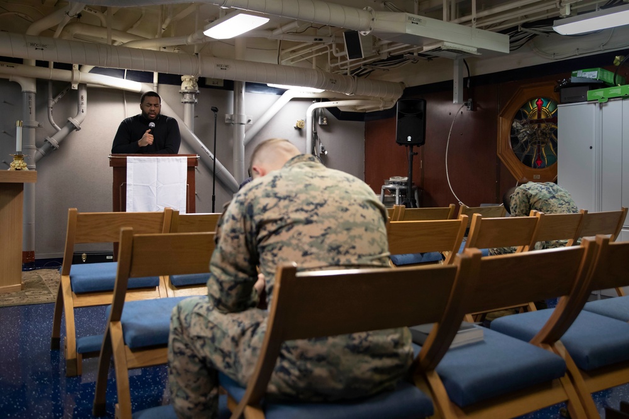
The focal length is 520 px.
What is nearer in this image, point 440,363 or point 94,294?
point 440,363

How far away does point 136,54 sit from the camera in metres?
5.75

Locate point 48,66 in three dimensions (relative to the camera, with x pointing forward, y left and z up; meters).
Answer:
(6.27, 3.18, 1.72)

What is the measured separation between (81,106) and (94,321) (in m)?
3.88

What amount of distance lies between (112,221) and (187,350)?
119 cm

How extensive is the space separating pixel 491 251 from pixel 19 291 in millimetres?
3666

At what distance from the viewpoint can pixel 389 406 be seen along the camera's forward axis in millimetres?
1184

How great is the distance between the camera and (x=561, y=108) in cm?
534

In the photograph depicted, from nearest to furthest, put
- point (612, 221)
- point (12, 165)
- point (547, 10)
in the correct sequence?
point (612, 221)
point (12, 165)
point (547, 10)

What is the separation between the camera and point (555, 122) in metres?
6.14

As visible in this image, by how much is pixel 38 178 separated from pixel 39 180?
63 millimetres

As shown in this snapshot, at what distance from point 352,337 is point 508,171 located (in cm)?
603

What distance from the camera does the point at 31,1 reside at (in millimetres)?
6281

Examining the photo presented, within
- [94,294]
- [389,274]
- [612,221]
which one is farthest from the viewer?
[612,221]

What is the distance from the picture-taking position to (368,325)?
111 cm

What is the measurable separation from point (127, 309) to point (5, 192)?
2.71m

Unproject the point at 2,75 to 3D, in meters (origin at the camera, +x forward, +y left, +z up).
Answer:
(5.89, 3.51, 1.51)

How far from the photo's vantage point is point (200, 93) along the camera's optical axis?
295 inches

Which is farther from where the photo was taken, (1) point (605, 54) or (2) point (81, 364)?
(1) point (605, 54)

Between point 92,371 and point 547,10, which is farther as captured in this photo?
point 547,10

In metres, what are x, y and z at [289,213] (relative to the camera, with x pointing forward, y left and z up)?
(1.24, 0.06, -0.01)

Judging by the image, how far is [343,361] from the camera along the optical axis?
3.79 ft

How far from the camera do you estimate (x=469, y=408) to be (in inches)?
53.4
